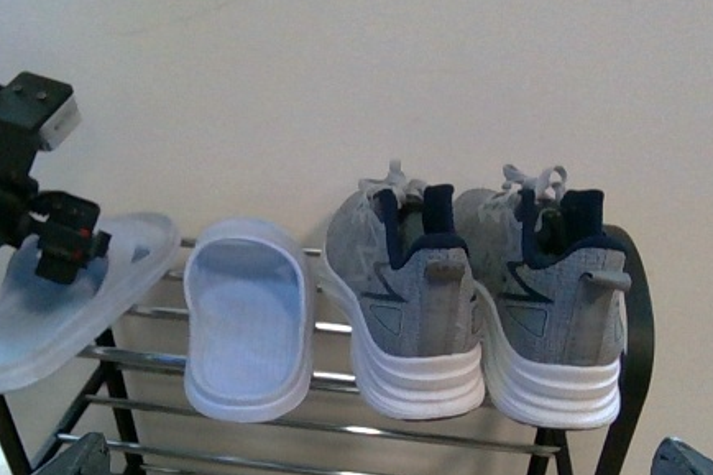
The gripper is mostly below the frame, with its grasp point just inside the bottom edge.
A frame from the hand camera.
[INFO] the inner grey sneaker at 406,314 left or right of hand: right
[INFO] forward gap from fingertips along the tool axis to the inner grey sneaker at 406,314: 25 cm
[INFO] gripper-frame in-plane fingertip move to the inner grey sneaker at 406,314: right 4 cm, down 12 cm
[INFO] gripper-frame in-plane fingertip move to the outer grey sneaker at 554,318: right 12 cm, down 11 cm
